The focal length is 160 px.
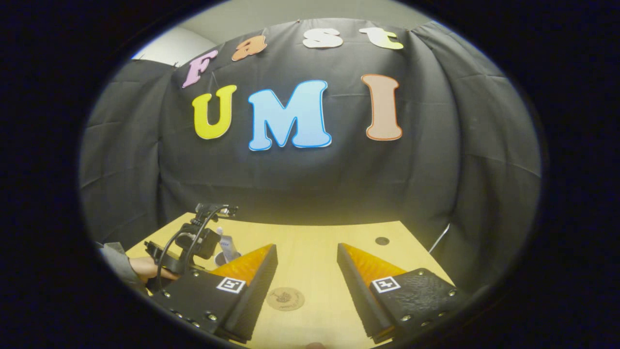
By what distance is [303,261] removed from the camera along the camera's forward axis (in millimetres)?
438

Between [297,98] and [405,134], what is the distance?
49.1 cm

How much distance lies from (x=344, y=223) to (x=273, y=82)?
2.748 ft

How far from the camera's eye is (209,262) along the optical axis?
37.0 centimetres

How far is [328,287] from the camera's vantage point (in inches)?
12.55

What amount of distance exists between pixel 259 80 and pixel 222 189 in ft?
2.222

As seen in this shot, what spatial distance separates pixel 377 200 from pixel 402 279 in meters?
0.634

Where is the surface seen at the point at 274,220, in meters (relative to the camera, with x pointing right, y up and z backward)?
(-0.181, -0.244, -0.751)

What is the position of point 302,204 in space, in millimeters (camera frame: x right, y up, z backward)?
(-37, -137, -705)

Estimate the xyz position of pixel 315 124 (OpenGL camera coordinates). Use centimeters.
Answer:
(1.9, 24.7, -60.0)

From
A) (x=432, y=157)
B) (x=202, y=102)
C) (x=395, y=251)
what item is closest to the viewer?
(x=395, y=251)

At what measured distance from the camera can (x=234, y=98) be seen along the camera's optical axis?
648 millimetres

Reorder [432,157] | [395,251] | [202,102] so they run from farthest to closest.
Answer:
[202,102] → [432,157] → [395,251]

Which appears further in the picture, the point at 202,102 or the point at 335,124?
the point at 202,102

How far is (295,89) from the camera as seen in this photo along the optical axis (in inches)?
22.94

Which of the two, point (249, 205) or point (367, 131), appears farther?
point (249, 205)

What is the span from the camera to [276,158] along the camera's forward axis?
674 mm

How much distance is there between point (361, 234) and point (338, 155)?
1.261ft

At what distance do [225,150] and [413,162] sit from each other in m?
0.894

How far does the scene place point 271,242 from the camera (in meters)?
0.545

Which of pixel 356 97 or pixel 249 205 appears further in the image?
pixel 249 205

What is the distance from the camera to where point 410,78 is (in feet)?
1.492

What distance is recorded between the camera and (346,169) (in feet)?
2.068
